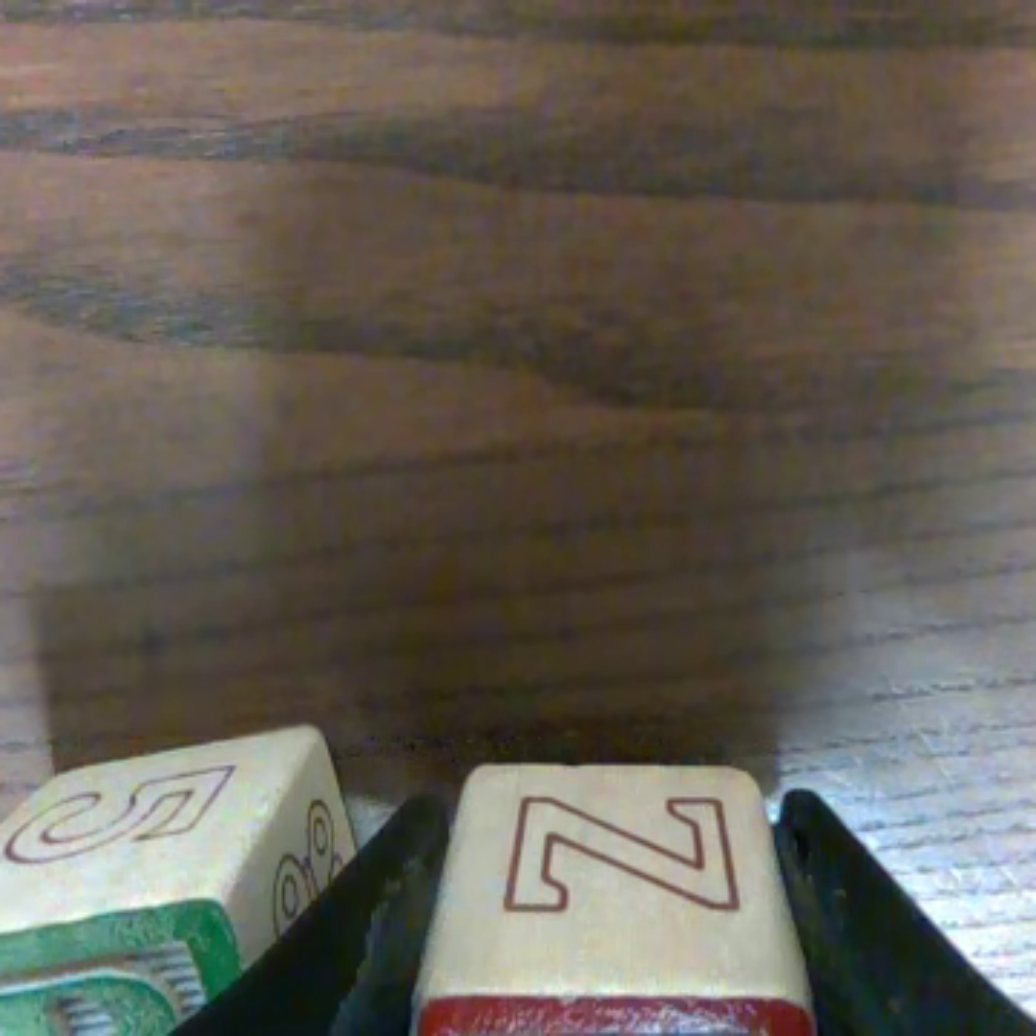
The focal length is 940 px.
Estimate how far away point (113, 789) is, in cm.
9.2
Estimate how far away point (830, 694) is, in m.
0.101
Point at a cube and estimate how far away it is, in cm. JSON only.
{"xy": [611, 930], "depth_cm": 7.3}
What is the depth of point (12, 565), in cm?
9.5
